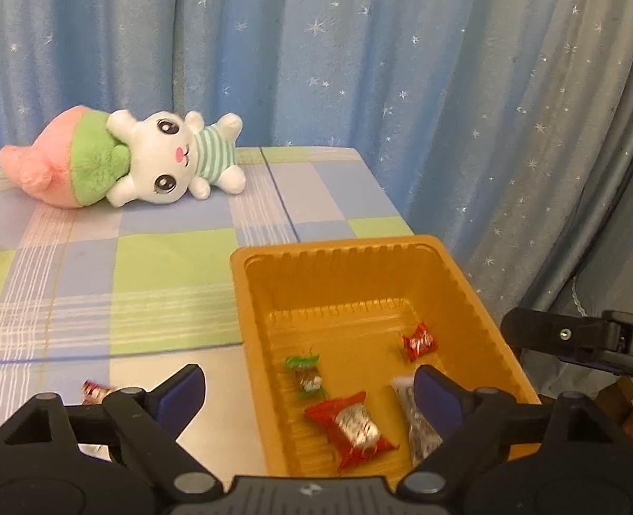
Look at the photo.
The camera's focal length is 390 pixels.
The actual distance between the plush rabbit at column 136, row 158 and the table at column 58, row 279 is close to 18 cm.
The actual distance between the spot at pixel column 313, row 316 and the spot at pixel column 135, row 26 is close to 51 cm.
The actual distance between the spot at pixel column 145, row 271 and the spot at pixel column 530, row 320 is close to 38 cm.
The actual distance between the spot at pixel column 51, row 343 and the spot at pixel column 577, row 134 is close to 124 cm.
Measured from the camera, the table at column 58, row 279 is 38 cm away.
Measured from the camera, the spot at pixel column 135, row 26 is 48 cm away.
